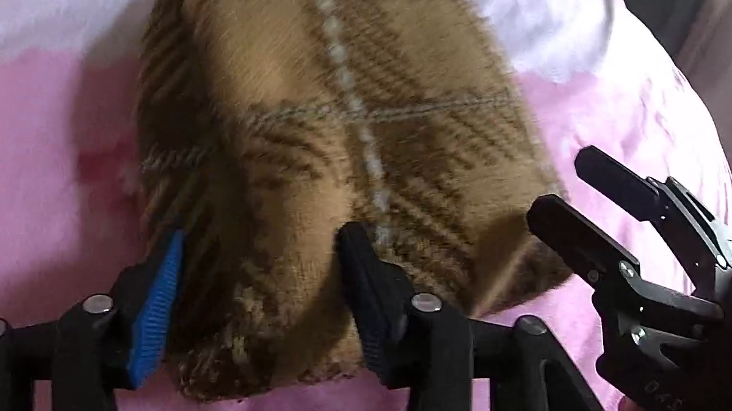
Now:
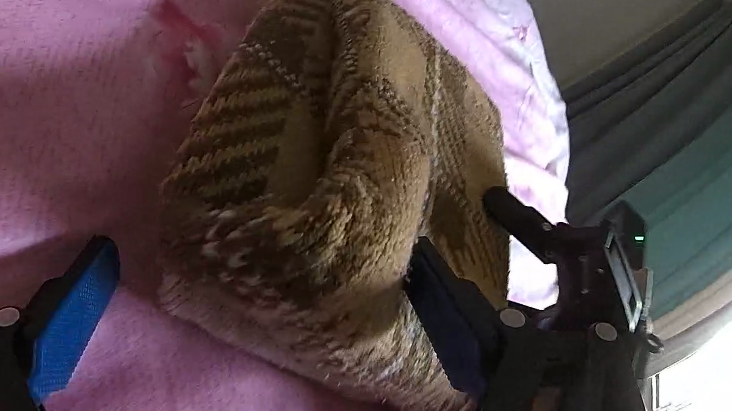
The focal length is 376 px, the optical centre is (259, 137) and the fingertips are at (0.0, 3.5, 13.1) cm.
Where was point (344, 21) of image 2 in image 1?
[198, 46]
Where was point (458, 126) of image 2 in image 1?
[379, 25]
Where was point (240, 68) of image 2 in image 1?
[149, 196]
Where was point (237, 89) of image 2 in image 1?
[157, 220]
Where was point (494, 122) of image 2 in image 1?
out of view
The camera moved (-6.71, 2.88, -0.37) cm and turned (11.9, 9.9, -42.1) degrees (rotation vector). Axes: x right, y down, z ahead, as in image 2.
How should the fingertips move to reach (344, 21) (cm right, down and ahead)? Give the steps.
In image 1: (198, 46)
Lens distortion: small
With the camera's turn undone = (198, 46) rotated by (-11.9, -9.9, 42.1) degrees = (188, 78)
Disparity in x = 188 - 344 = -156 px
Pixels from centre = 188 - 259 = -71 px
Depth = (focal length * move right - pixels from centre * move ahead) / disparity = (376 * (-6.71) - (-71) * (-0.37)) / (-156) = (-2522.96 - 26.27) / (-156) = -2549.23 / (-156) = 16.3 cm
Right of the camera ~ 3.9 cm
Down from the camera ~ -5.3 cm
From the fingertips = (right, down, depth) - fingertips = (3.9, -5.3, 16.3) - (0.0, 3.5, 13.1) = (3.9, -8.8, 3.2) cm
Would closing now pinch that exact spot? no
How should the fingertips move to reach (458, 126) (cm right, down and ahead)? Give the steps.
In image 1: (379, 25)
Lens distortion: too large to triangulate
Estimated depth ~ 17.3 cm
Right of the camera ~ 10.2 cm
Down from the camera ~ -0.6 cm
From the fingertips = (right, down, depth) - fingertips = (10.2, -0.6, 17.3) - (0.0, 3.5, 13.1) = (10.2, -4.1, 4.2) cm
Would closing now pinch that exact spot? no
